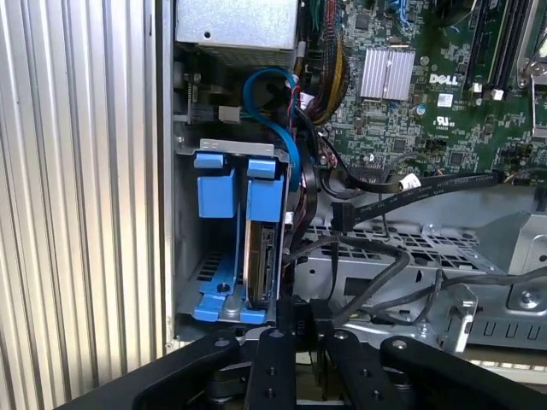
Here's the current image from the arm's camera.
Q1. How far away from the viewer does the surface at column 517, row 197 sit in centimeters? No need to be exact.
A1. Roughly 35 cm from the viewpoint.

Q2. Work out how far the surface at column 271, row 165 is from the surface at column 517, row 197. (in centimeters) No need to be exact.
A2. Estimated: 29 cm.

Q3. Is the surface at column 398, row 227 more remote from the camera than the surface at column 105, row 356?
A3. no

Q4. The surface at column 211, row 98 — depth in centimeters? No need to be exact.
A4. That's 23 cm.

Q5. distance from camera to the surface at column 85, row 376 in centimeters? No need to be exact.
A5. Depth: 44 cm.

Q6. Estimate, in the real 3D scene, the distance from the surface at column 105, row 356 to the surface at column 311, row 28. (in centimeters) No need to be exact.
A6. It comes to 45 cm.

